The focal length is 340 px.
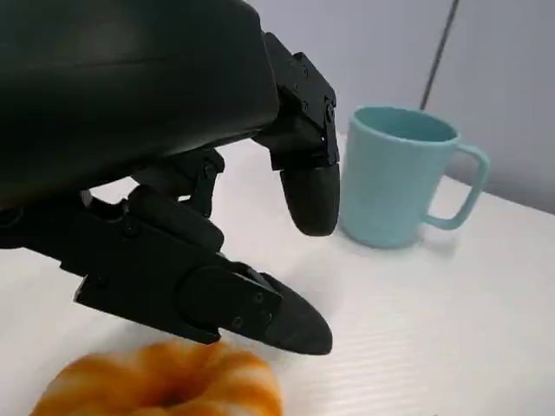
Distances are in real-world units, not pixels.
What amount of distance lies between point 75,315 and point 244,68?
0.634 ft

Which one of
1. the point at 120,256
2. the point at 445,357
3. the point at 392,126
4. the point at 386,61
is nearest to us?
the point at 120,256

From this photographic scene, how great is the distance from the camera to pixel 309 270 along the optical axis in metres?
0.257

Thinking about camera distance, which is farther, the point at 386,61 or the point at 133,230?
the point at 386,61

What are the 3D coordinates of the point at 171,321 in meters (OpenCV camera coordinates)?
(-0.028, 0.029, 0.086)

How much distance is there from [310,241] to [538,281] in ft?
0.607

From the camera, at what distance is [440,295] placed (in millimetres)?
247

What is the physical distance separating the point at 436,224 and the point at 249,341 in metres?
0.174

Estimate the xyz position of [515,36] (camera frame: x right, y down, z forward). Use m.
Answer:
(0.230, -0.171, 0.333)

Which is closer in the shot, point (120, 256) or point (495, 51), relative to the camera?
point (120, 256)

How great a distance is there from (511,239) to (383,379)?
0.212 m

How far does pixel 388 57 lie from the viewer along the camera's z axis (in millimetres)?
399

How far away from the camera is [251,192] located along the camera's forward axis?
347 millimetres

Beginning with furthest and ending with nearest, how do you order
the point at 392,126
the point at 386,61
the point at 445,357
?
the point at 386,61, the point at 392,126, the point at 445,357

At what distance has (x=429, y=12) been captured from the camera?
35.9cm

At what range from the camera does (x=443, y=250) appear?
29.3cm

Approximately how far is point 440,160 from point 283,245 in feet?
0.438

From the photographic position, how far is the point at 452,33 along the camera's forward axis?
14.10 inches

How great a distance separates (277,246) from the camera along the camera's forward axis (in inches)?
10.92

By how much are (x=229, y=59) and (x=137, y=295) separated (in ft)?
0.193

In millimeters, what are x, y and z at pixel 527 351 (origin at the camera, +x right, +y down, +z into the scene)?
(155, 90, 213)

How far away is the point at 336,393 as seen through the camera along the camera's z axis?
178mm

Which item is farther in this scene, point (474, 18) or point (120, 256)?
point (474, 18)
